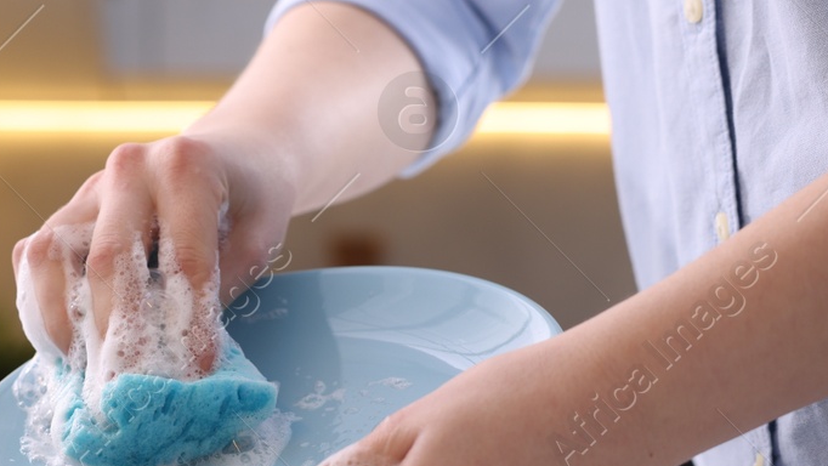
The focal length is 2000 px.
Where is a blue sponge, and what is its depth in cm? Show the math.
Location: (166, 416)
Endpoints: (62, 448), (276, 387)
Apparent span = √((276 - 62)² + (448 - 387)²) = 223 px
True span ≈ 7.2 cm
Depth = focal length × true span / apparent span = 2000 × 7.2 / 223 = 64.6 cm
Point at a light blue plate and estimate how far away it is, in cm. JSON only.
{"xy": [315, 371], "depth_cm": 70.8}
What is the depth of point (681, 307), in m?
0.56
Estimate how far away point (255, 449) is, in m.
0.67
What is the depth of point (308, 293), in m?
0.74
